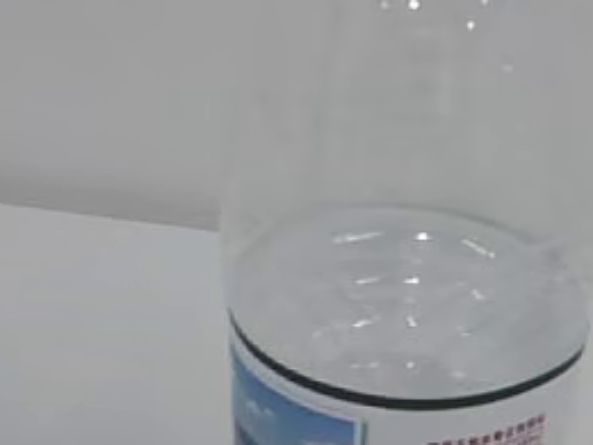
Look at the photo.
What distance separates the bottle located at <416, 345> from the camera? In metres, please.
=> 0.160 metres
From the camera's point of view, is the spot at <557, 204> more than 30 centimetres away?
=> Yes
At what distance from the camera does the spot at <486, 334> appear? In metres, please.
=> 0.161 metres
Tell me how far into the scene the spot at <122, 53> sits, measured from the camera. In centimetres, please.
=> 44.5 centimetres
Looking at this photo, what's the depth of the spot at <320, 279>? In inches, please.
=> 6.5 inches
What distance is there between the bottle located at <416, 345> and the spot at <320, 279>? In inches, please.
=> 0.7 inches
